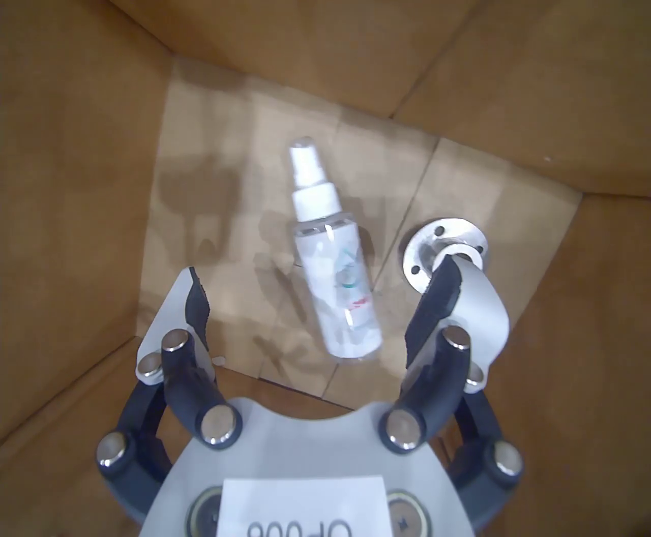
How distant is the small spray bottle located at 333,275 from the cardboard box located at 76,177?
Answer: 6 inches
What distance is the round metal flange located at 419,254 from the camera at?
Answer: 6 inches
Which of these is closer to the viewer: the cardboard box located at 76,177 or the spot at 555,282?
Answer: The cardboard box located at 76,177
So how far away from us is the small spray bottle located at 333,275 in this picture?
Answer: 6 inches
